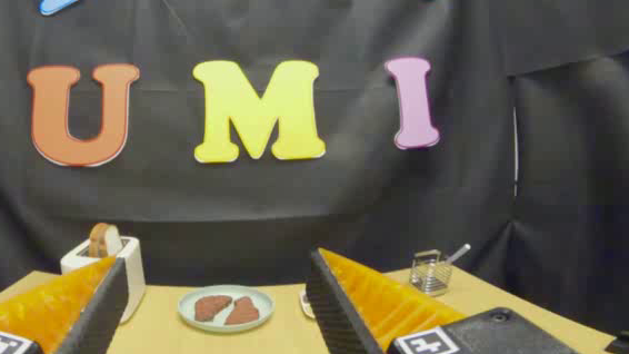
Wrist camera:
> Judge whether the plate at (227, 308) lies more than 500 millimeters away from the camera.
Yes.
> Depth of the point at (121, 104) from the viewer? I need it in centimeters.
80.8
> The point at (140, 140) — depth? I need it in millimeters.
825
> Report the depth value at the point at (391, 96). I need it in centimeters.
103.6
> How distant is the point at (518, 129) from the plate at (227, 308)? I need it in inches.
45.3
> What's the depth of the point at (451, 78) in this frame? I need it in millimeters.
1135
